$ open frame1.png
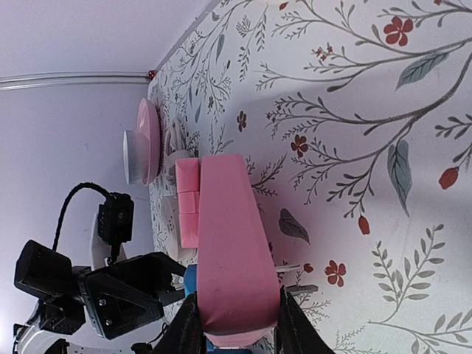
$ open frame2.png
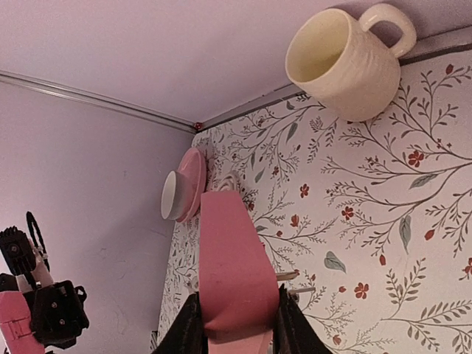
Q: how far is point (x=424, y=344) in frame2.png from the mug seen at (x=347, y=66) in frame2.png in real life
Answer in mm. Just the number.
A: 241
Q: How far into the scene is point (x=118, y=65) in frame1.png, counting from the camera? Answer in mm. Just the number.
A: 559
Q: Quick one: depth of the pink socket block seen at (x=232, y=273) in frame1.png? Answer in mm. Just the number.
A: 91
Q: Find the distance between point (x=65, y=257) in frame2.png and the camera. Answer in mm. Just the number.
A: 617
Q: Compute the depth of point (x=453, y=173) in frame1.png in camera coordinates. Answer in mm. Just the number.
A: 74
